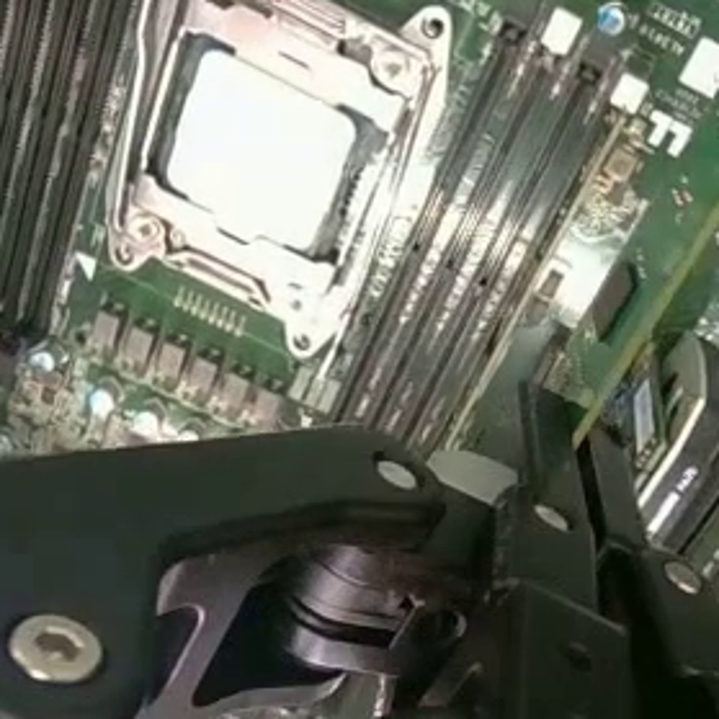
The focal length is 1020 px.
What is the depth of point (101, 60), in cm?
26.4
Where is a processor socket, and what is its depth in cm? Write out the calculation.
Pixel: (284, 114)
Opposite edges: (138, 64), (401, 195)
Span in pixels = √((401 − 138)² + (195 − 64)²) = 294 px
Actual span ≈ 7.5 cm
Depth = focal length × actual span ÷ span in pixels = 1020 × 7.5 ÷ 294 = 26.0 cm
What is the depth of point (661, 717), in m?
0.107
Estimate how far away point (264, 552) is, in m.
0.097
